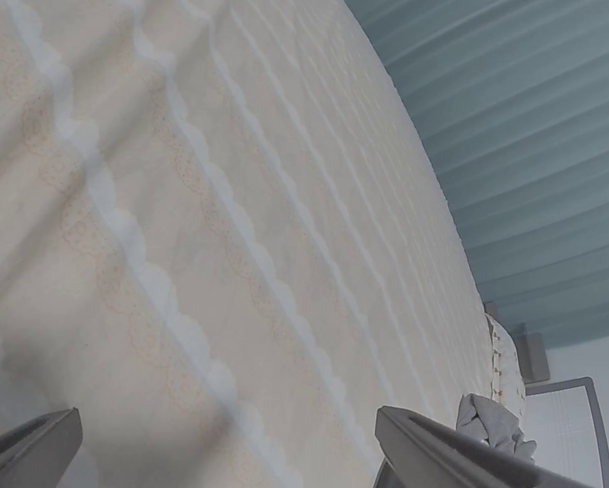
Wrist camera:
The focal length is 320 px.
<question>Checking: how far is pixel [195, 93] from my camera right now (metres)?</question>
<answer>0.197 m</answer>
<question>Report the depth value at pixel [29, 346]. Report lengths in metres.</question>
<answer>0.082 m</answer>
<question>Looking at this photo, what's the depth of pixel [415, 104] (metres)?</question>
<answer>1.442 m</answer>
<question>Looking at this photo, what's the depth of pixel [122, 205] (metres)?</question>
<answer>0.131 m</answer>
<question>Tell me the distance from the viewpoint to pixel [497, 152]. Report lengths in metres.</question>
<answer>1.390 m</answer>
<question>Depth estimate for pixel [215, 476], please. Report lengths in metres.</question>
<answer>0.129 m</answer>
